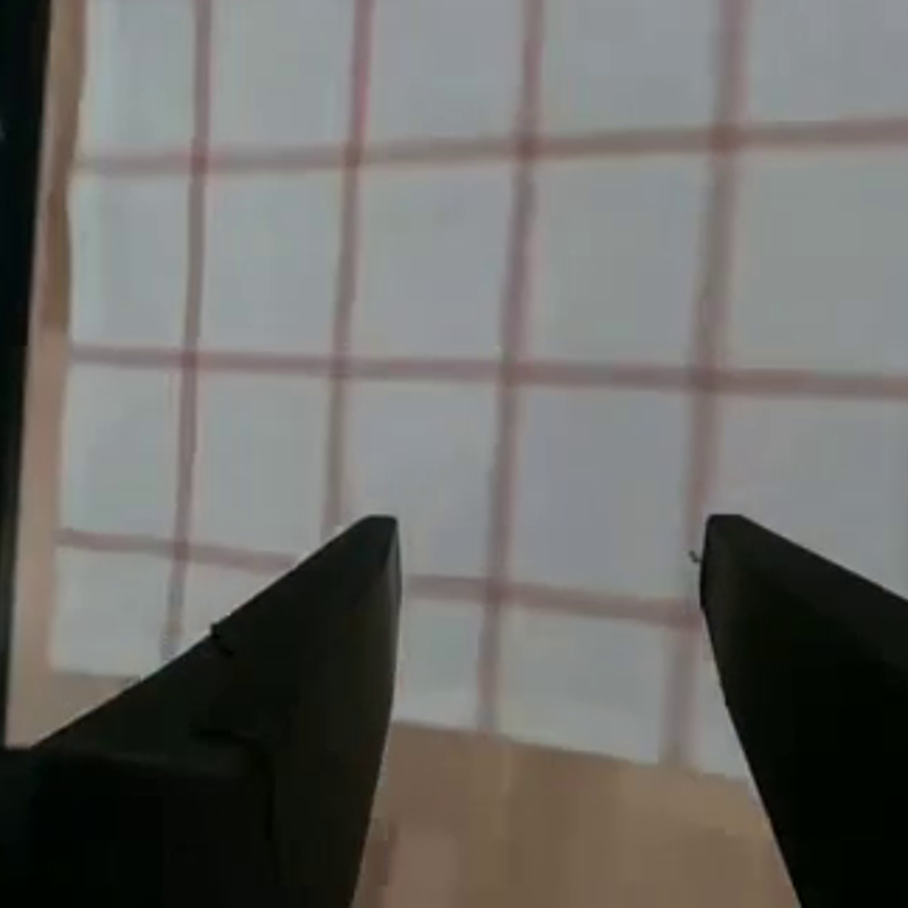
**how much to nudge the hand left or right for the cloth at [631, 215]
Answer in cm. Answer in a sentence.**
The side offset from the fingertips to the cloth at [631, 215] works out to 3.4 centimeters to the right.

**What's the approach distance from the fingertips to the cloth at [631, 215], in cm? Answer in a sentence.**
Only counting the approach direction, the cloth at [631, 215] is forward of the fingertip plane by 15.7 centimeters.

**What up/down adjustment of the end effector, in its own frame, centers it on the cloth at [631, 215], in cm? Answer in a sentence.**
To line the gripper up with the cloth at [631, 215] in its own frame, it must move 1.7 centimeters up.

